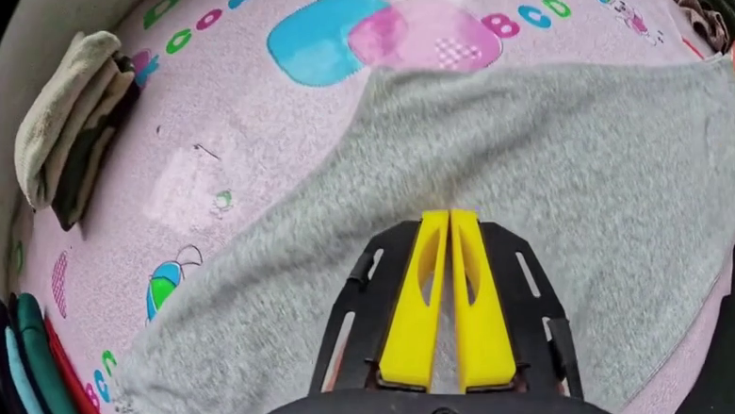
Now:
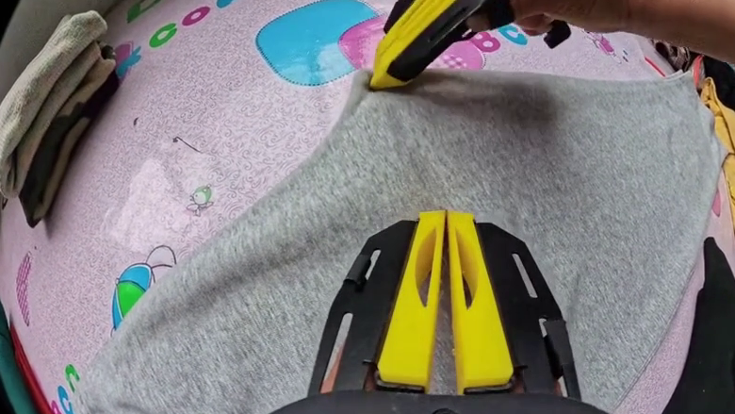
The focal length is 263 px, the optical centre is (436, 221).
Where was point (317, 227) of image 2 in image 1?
[322, 235]
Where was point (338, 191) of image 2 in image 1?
[343, 200]
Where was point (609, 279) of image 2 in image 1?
[624, 285]
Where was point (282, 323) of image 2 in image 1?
[292, 319]
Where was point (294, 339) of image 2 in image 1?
[303, 333]
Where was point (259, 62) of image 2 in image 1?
[270, 65]
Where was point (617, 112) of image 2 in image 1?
[649, 101]
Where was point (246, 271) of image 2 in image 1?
[260, 273]
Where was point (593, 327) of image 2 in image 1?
[601, 333]
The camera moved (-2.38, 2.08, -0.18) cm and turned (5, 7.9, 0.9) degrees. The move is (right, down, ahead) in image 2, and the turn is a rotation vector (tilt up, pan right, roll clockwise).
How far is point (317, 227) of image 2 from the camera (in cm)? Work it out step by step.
Match in image 1: (322, 235)
Lens distortion: too large to triangulate
Depth by eye ~ 16.7 cm
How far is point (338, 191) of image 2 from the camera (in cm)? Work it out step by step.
Match in image 1: (343, 200)
Lens distortion: small
Without the rotation = (343, 200) rotated by (-5, -7.9, -0.9) degrees = (300, 224)
Shift in x = 300 - 338 = -38 px
Pixels from centre = 300 - 436 = -136 px
Depth = (focal length * move right - pixels from centre * move ahead) / shift = (263 * (-2.38) - (-136) * (-0.18)) / (-38) = (-625.94 - 24.48) / (-38) = -650.42 / (-38) = 17.1 cm
